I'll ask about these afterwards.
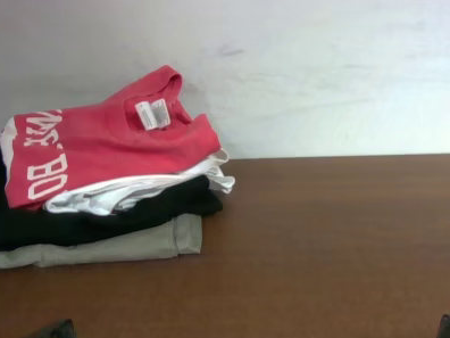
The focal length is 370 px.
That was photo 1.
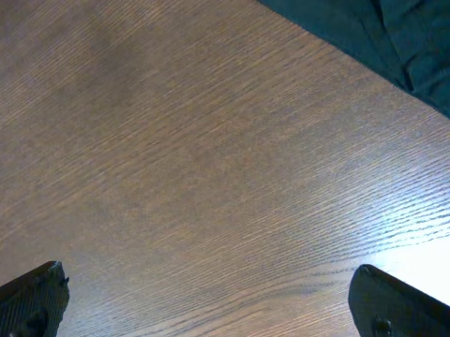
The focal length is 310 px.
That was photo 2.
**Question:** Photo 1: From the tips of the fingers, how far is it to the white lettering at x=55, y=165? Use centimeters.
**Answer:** It's 37.5 cm.

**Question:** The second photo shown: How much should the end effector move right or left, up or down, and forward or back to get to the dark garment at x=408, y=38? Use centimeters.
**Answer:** The dark garment at x=408, y=38 is 14.9 cm right, 6.5 cm up and 17.5 cm forward.

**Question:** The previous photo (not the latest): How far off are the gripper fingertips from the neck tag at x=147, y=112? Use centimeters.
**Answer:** The neck tag at x=147, y=112 is 40.1 cm away.

